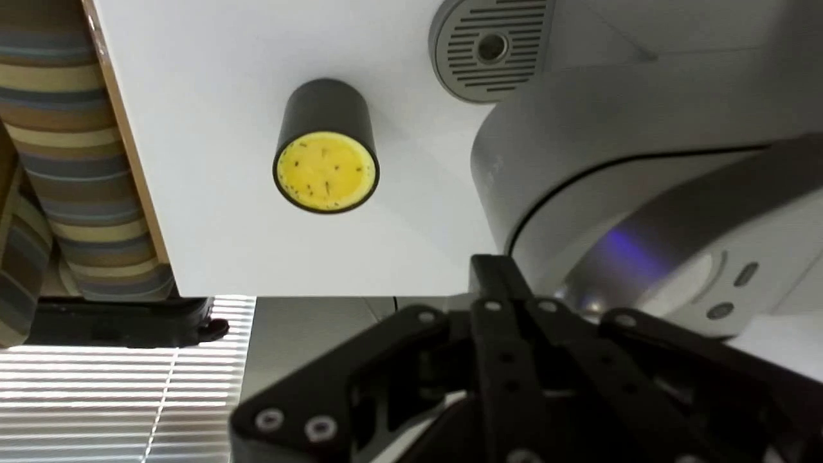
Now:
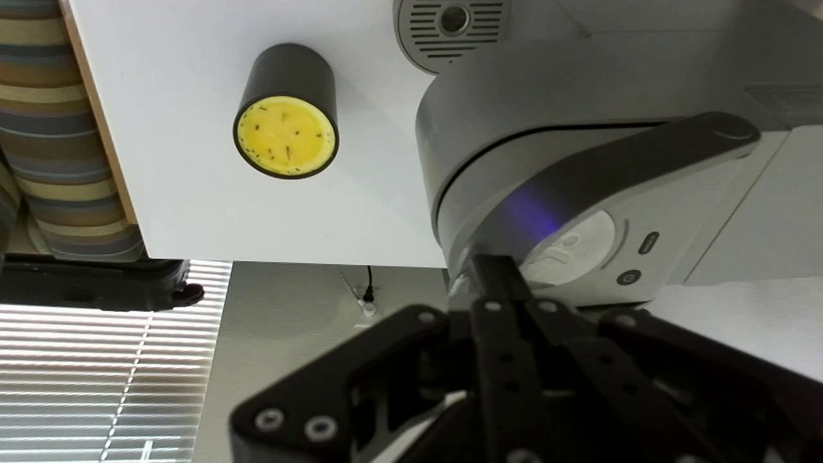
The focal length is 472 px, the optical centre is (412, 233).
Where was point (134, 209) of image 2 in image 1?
[166, 248]
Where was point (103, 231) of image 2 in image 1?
[134, 271]
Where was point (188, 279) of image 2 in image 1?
[212, 314]
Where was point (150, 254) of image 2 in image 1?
[181, 293]
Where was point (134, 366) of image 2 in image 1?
[161, 405]
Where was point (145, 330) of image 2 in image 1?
[171, 367]
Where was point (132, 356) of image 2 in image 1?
[159, 394]
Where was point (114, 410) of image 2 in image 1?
[143, 451]
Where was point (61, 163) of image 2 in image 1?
[93, 205]
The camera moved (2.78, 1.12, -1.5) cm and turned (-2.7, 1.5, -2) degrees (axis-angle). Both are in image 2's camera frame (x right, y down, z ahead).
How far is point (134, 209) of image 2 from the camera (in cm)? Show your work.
Match in image 1: (166, 248)
Lens distortion: small
Without the rotation = (166, 248) rotated by (2.7, -1.5, 2) degrees = (150, 217)
Shift in x = 150 - 134 = 16 px
Pixels from centre = 150 - 412 = -262 px
Depth = (focal length · move right - pixels from centre · move ahead) / shift = (472 · 2.78 - (-262) · (-1.5)) / 16 = (1312.16 - 393) / 16 = 919.16 / 16 = 57.4 cm
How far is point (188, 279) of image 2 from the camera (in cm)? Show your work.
Match in image 1: (212, 314)
Lens distortion: small
Without the rotation = (212, 314) rotated by (2.7, -1.5, 2) degrees = (196, 285)
Shift in x = 196 - 188 = 8 px, too small to triangulate
Depth by eye ≈ 113.5 cm
